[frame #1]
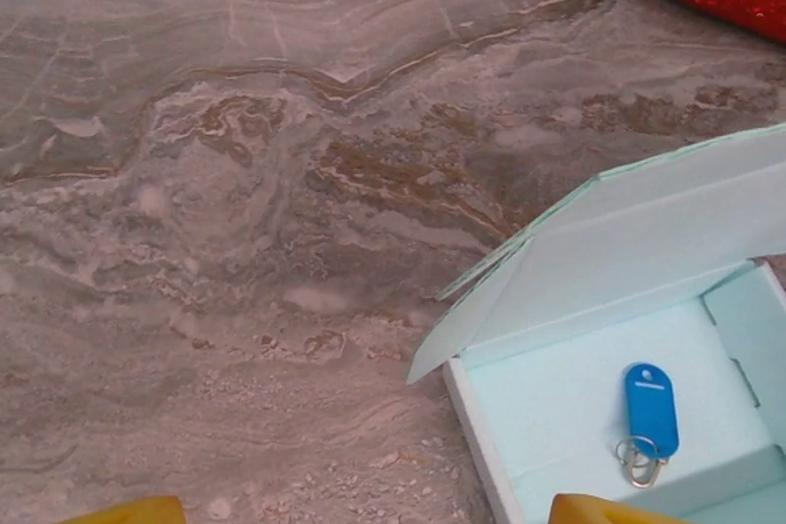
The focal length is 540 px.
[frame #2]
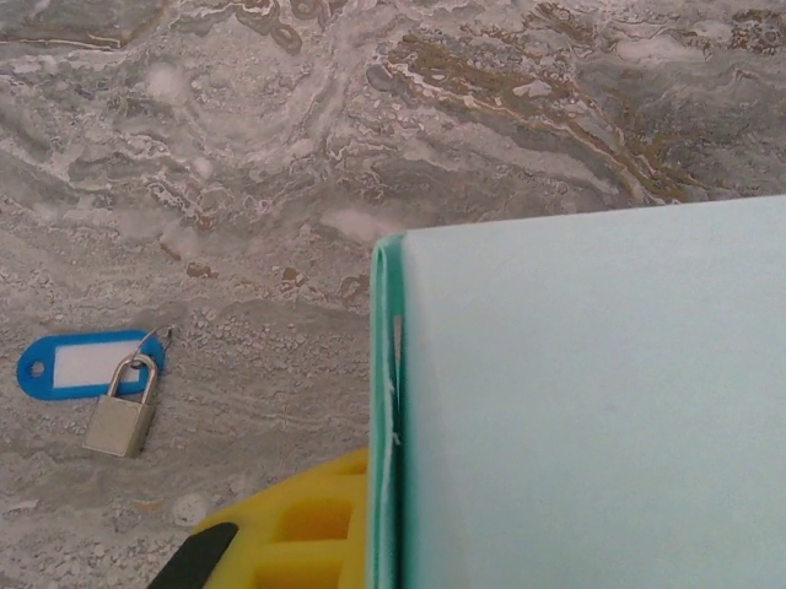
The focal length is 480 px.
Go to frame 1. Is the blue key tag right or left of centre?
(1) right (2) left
(1) right
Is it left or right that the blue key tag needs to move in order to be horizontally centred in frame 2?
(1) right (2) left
(1) right
